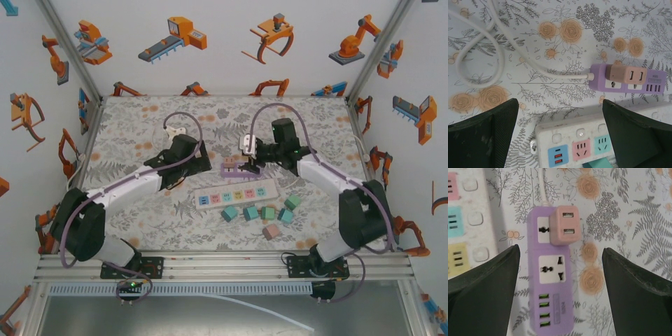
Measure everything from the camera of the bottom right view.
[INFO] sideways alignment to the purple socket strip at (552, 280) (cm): left by 1.2
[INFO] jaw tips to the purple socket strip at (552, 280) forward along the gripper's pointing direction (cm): 2.7
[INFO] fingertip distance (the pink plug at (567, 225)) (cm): 7.3
